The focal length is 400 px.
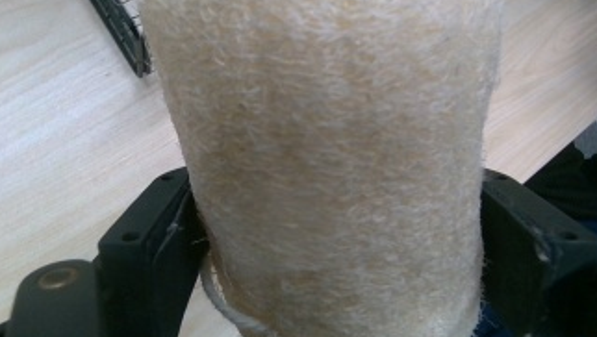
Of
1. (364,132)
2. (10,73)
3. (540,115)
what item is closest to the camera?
(364,132)

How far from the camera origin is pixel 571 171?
403mm

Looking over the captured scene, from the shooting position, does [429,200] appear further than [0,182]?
No

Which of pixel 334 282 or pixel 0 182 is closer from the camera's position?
pixel 334 282

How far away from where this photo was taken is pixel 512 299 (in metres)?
0.077

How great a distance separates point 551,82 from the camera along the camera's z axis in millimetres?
323

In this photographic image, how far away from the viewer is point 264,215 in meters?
0.063

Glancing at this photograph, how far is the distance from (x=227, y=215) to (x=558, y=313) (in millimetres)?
60

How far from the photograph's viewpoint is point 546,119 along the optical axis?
0.321m

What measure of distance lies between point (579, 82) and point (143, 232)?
0.379m

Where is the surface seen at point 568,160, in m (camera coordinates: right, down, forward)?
(0.268, -0.008, 0.402)

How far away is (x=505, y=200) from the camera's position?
0.267ft

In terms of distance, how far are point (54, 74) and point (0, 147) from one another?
44 millimetres

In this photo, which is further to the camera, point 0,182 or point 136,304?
point 0,182

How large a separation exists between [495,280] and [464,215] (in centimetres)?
2.4

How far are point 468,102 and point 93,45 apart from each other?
20.4 centimetres

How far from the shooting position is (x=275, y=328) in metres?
0.072

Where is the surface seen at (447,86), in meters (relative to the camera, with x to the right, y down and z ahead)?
(0.021, -0.012, 0.057)

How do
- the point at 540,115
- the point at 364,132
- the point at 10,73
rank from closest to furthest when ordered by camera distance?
the point at 364,132, the point at 10,73, the point at 540,115

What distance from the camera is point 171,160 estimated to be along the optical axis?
0.727 feet

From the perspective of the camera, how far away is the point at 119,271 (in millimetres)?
66

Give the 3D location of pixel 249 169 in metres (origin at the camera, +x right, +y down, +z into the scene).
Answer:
(-0.007, 0.000, 0.060)
